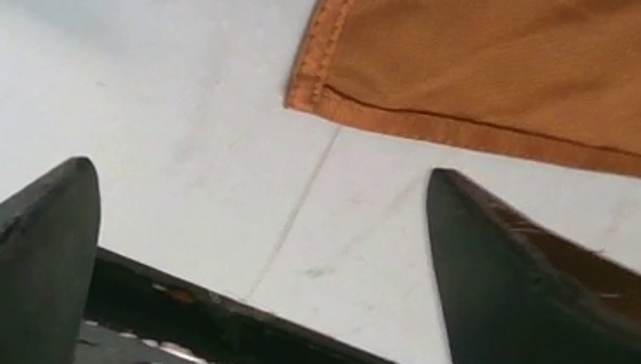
Depth to point x=345, y=255, please.
1) 24 cm
2) 35 cm
3) 52 cm
Answer: 1
Okay, point x=638, y=345 versus point x=342, y=97: which one's closer to the camera?
1) point x=638, y=345
2) point x=342, y=97
Answer: 1
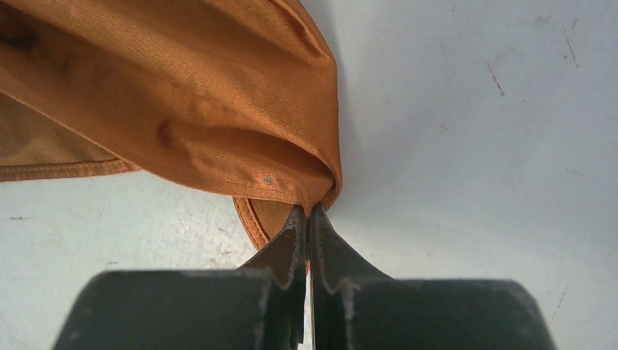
Depth to point x=127, y=111, please.
1) 30 cm
2) 15 cm
3) 7 cm
Answer: 2
Okay, point x=214, y=146 versus point x=385, y=316: which one's closer to the camera?
1) point x=214, y=146
2) point x=385, y=316
Answer: 2
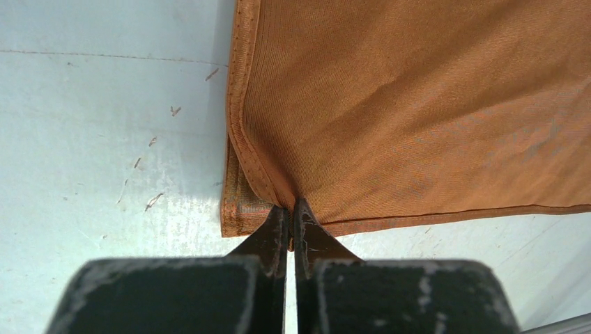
Depth to point x=567, y=177, please.
1) 13 cm
2) 4 cm
3) 8 cm
4) 23 cm
Answer: 4
Okay, point x=412, y=115 versus point x=556, y=223: which one's closer to the camera?
1) point x=412, y=115
2) point x=556, y=223
Answer: 1
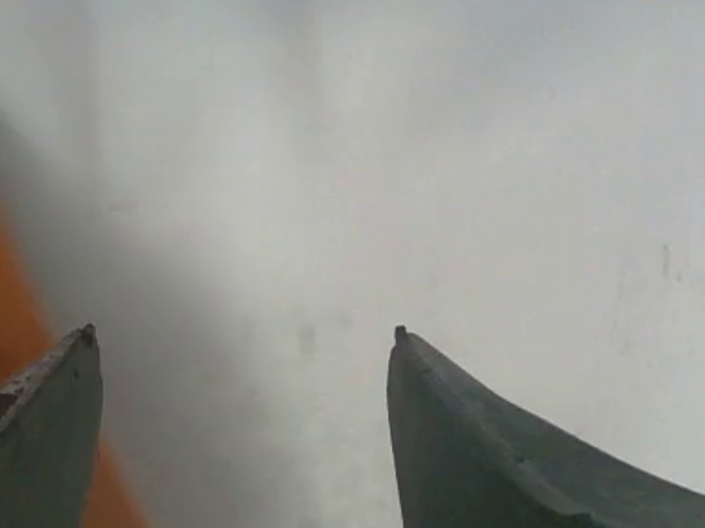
Depth to point x=405, y=409, please.
1) 5 cm
2) 7 cm
3) 13 cm
4) 9 cm
Answer: 3
Okay, point x=312, y=355 versus point x=391, y=4: which one's closer to the camera?
1) point x=391, y=4
2) point x=312, y=355
Answer: 1
